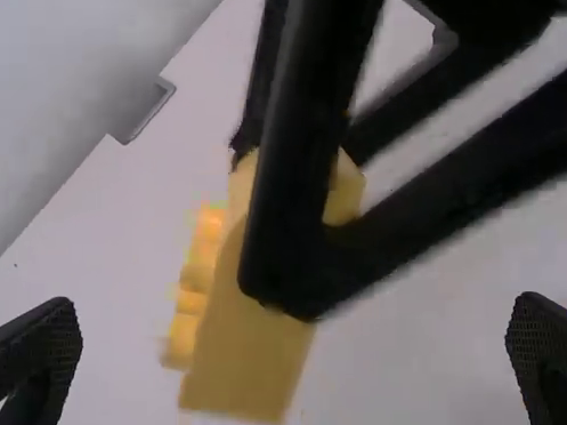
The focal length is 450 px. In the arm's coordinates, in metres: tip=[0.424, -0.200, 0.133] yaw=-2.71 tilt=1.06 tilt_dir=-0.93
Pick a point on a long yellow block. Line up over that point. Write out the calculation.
Long yellow block: at (250, 349)
Where the gripper would land: (295, 320)
Error right in the picture ≈ -0.005 m
Error up in the picture ≈ -0.008 m
Picture right, in the arm's axes = (cos(yaw), sin(yaw)) = (cos(-2.71), sin(-2.71)) = (-0.908, -0.418)
Picture up, in the arm's axes = (-sin(yaw), cos(yaw)) = (0.418, -0.908)
Move = error right · picture right + error up · picture up = -0.005 · (-0.908, -0.418) + (-0.008) · (0.418, -0.908) = (0.001, 0.009) m
New position = tip + move = (0.424, -0.200) + (0.001, 0.009) = (0.425, -0.191) m
Distance to move = √(0.001² + 0.009²) = 0.009 m
Lined up before moving (within 0.02 m)? 0.009 < 0.02, so yes
